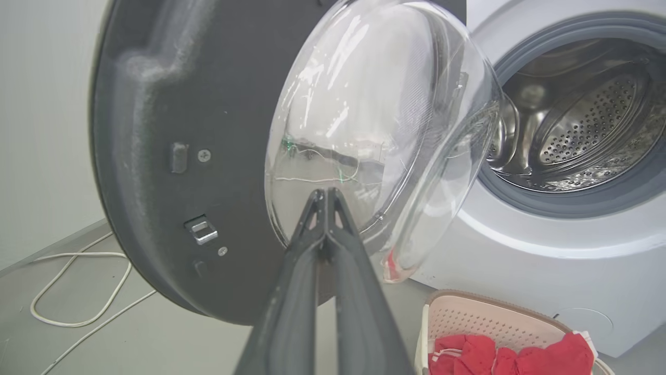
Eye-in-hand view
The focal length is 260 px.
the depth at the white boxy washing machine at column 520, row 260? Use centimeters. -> 53 centimetres.
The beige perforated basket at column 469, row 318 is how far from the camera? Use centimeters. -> 53 centimetres.
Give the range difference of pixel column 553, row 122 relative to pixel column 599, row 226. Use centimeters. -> 26 centimetres.
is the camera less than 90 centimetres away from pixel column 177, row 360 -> Yes.
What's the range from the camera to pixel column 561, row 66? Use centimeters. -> 64 centimetres.
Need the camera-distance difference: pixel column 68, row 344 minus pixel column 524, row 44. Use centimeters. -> 12 centimetres.
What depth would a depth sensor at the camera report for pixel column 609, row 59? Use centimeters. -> 58 centimetres.
